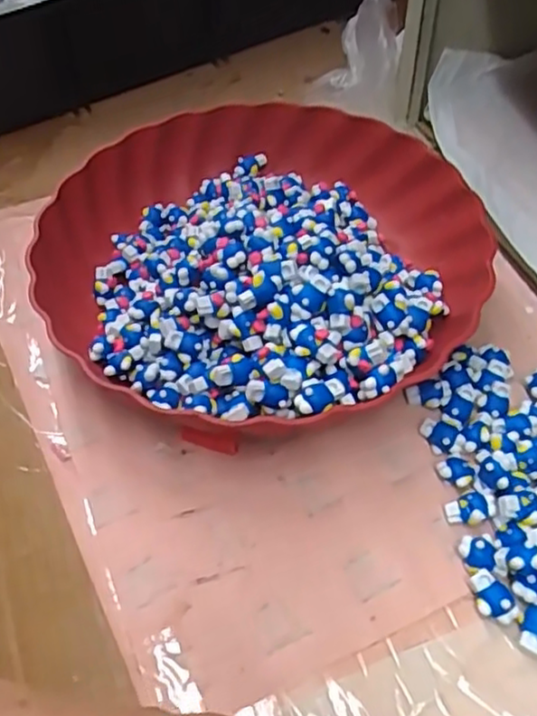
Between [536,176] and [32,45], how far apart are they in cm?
41.6

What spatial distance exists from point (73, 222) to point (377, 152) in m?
0.197

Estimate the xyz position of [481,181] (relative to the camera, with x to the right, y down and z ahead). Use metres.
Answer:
(0.136, -0.113, 0.431)

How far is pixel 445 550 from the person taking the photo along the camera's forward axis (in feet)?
0.996

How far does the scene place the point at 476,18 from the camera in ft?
1.502

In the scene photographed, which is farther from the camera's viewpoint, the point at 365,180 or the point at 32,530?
the point at 365,180

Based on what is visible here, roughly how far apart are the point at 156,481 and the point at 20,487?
0.068m

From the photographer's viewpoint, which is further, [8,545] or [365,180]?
[365,180]

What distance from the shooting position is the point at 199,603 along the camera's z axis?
11.43 inches

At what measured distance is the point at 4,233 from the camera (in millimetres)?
450

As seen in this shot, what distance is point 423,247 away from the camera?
41.9 centimetres

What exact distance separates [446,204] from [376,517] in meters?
0.196

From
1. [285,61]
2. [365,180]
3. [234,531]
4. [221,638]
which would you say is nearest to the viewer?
[221,638]

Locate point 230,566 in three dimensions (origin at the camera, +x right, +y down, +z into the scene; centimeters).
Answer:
(-1.7, 9.3, 29.8)

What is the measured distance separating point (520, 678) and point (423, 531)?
0.069 metres

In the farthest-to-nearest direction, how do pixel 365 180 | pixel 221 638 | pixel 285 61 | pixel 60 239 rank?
pixel 285 61 > pixel 365 180 > pixel 60 239 > pixel 221 638

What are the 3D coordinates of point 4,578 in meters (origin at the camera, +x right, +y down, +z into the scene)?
(-0.119, 0.100, 0.302)

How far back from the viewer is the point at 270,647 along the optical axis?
278 mm

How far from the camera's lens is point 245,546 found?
30.5 centimetres

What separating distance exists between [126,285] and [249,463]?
136 mm

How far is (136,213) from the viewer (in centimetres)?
43.1

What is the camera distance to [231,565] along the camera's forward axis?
29.9 cm

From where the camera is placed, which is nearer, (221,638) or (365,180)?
(221,638)
